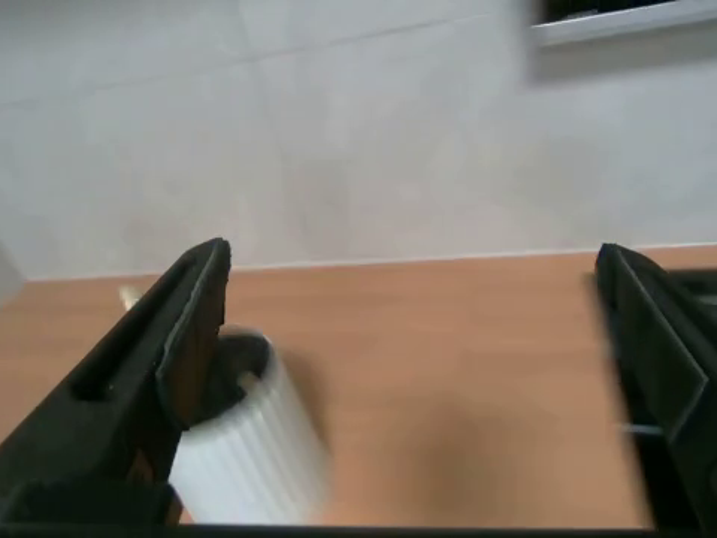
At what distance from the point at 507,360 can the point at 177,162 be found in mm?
671

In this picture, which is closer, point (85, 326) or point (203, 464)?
point (203, 464)

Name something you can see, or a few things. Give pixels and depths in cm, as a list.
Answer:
- holder (256, 434): 42.7 cm

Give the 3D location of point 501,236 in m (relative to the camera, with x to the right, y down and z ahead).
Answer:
(0.248, -0.056, 0.839)

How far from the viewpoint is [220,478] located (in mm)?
417

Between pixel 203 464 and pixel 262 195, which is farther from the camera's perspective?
pixel 262 195

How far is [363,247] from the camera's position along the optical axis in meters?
0.915

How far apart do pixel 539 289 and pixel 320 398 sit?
375 mm

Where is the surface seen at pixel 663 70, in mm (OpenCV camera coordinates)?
(413, -268, 636)

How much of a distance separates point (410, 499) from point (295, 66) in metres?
0.623

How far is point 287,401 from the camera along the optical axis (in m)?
0.465

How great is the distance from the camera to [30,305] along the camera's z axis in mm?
1100

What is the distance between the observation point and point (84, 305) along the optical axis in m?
1.042

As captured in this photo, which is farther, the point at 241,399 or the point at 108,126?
the point at 108,126

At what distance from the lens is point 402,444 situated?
57.6 centimetres

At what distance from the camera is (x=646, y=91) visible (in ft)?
2.148

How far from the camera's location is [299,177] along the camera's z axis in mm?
861

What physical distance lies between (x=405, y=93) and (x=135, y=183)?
0.558 m
